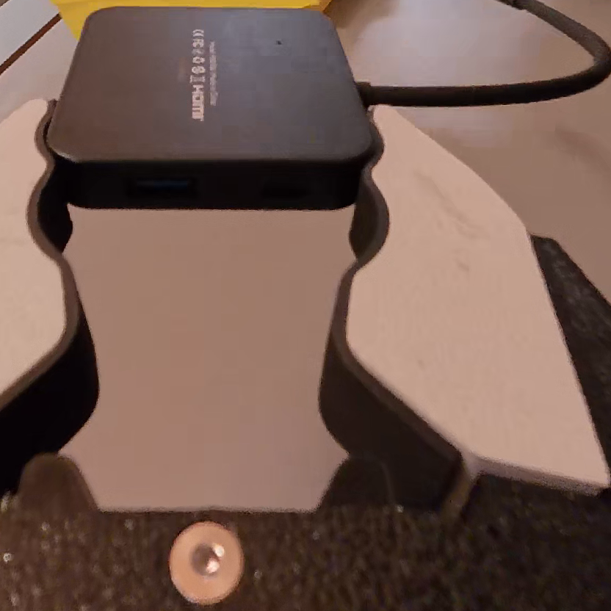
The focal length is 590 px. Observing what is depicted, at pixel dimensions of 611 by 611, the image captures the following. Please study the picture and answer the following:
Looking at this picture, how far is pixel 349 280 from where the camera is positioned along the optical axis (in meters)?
0.084

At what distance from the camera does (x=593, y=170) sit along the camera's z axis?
291mm

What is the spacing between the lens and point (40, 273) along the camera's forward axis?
78 millimetres

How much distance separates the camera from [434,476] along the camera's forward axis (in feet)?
0.244

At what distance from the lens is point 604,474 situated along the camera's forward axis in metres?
0.071

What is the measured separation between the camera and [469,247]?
0.092 meters

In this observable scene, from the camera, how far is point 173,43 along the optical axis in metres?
0.120

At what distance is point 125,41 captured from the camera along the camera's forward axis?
117mm

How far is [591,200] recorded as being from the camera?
281mm
